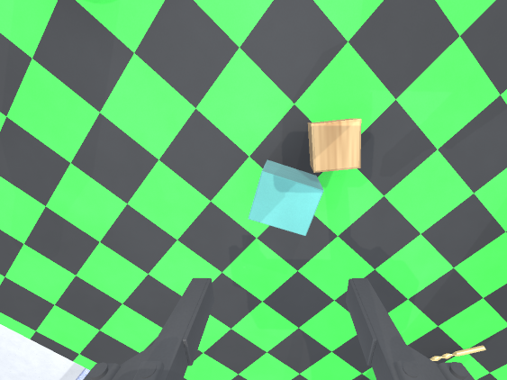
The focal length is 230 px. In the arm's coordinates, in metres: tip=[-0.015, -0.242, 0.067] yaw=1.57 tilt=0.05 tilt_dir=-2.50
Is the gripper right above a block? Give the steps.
Block: at (285, 198)
Spot straight below the gripper: (283, 221)
Gap right in the picture ≈ 0.002 m
Gap up in the picture ≈ 0.035 m
Picture right, in the arm's axes = (cos(yaw), sin(yaw)) = (cos(1.57), sin(1.57)) = (0.001, 1.000)
Picture up, in the arm's axes = (-sin(yaw), cos(yaw)) = (-1.000, 0.001)
Move = gap right × picture right + gap up × picture up = 0.002 × (0.001, 1.000) + 0.035 × (-1.000, 0.001) = (-0.035, 0.002) m
New position = tip + move = (-0.015, -0.242) + (-0.035, 0.002) = (-0.050, -0.240) m
Distance to move = √((-0.035)² + 0.002²) = 0.035 m
Lined up (within 0.02 m)? 0.035 ≥ 0.02, so no
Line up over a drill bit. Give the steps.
Drill bit: at (459, 353)
Spot straight below the gripper: (283, 221)
Gap right in the picture ≈ 0.183 m
Gap up in the picture ≈ -0.144 m
Picture right, in the arm's axes = (cos(yaw), sin(yaw)) = (cos(1.57), sin(1.57)) = (0.001, 1.000)
Picture up, in the arm's axes = (-sin(yaw), cos(yaw)) = (-1.000, 0.001)
Move = gap right × picture right + gap up × picture up = 0.183 × (0.001, 1.000) + (-0.144) × (-1.000, 0.001) = (0.144, 0.183) m
New position = tip + move = (-0.015, -0.242) + (0.144, 0.183) = (0.129, -0.059) m
Distance to move = √(0.144² + 0.183²) = 0.233 m
Lined up already (within 0.02 m)? 0.233 ≥ 0.02, so no
